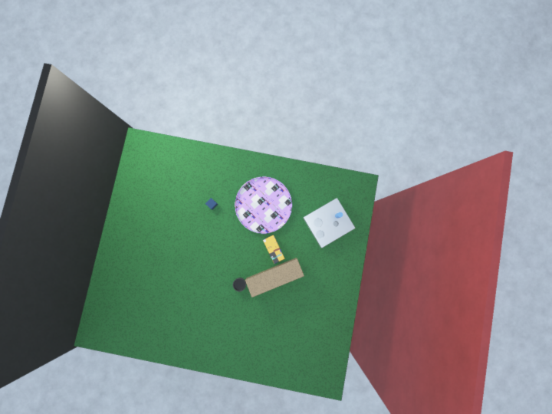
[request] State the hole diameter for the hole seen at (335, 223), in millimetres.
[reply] Approx. 20 mm
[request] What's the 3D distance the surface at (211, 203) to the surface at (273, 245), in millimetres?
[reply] Approx. 269 mm
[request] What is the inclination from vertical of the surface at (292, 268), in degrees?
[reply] Approx. 90°
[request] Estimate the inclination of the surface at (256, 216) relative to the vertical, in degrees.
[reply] Approx. 90°
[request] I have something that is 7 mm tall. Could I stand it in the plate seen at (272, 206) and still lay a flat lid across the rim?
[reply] Yes
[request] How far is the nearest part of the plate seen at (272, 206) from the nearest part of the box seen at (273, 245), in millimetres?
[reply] Approx. 12 mm
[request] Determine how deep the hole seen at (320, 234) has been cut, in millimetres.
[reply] Approx. 15 mm
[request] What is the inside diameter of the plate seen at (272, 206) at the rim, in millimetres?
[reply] Approx. 206 mm
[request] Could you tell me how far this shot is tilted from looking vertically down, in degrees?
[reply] Approx. 6°
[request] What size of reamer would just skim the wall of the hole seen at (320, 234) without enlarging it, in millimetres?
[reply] Approx. 30 mm
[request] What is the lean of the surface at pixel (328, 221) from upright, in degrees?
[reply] Approx. 90°
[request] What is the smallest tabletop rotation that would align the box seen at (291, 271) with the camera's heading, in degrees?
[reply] Approx. 68°
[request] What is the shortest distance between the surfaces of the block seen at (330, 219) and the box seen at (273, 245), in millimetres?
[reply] Approx. 125 mm
